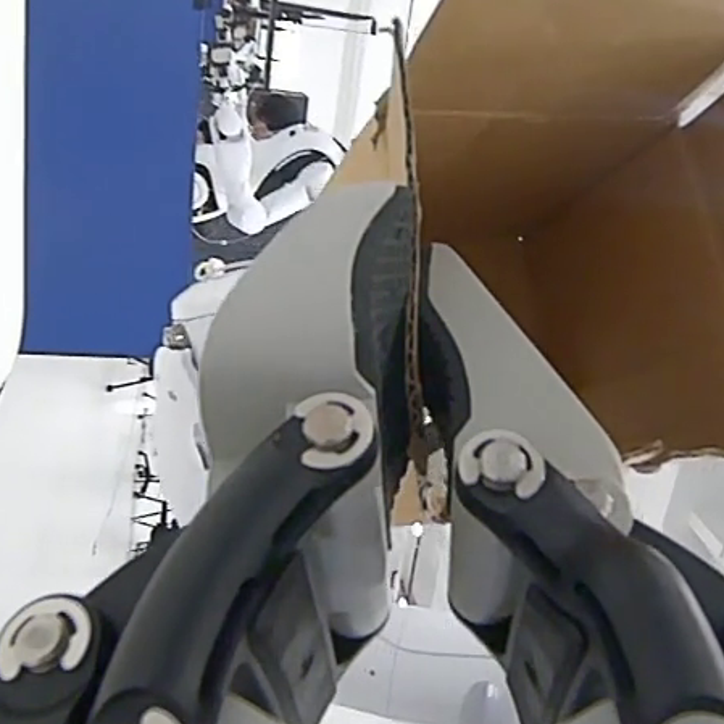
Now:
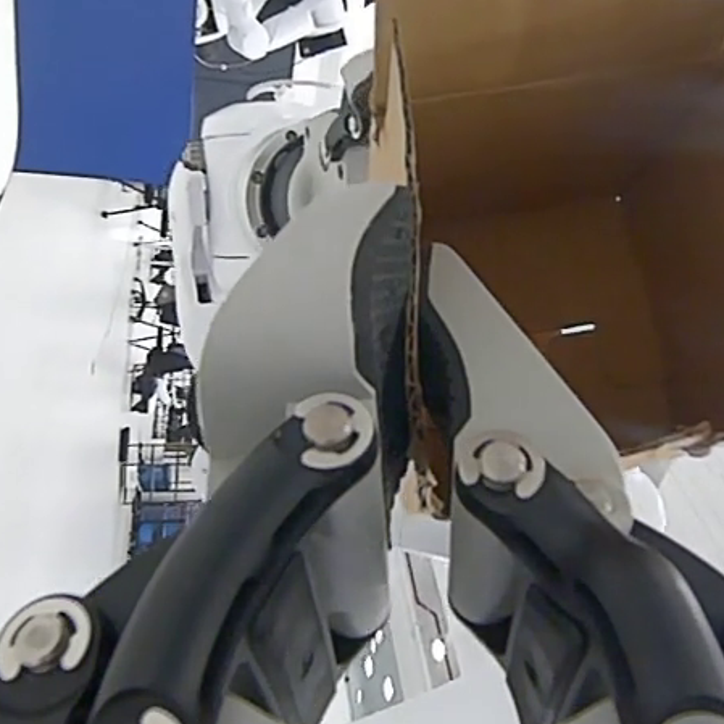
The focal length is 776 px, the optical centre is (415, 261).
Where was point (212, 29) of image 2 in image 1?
[211, 208]
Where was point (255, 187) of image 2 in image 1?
hidden
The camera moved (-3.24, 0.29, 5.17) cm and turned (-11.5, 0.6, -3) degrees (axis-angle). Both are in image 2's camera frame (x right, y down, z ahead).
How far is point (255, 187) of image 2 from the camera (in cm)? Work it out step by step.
In image 1: hidden, so can't triangulate
Estimated depth ≈ 37.8 cm
